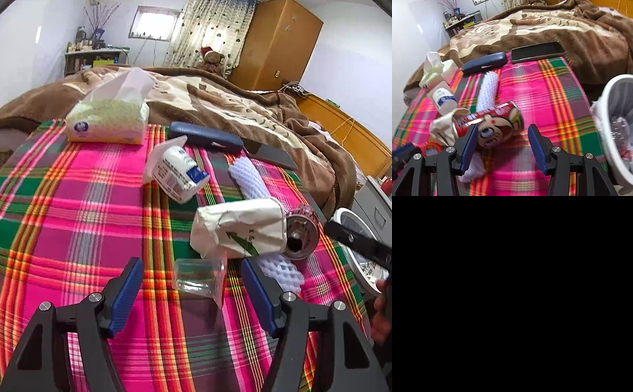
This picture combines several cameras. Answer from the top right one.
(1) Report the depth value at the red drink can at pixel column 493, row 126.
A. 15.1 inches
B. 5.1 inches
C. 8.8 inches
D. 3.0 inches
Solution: B
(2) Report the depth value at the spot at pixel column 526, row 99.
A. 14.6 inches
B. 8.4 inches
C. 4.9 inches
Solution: B
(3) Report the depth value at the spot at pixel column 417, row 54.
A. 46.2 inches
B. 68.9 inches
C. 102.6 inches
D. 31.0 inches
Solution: A
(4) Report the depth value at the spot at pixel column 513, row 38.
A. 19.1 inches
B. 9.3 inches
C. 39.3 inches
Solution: A
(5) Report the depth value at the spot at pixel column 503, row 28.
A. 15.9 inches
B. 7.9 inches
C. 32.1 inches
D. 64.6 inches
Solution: C
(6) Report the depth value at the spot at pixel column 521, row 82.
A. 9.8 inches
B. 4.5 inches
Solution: A
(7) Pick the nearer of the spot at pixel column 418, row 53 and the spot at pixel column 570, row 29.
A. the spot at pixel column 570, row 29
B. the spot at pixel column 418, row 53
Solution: A
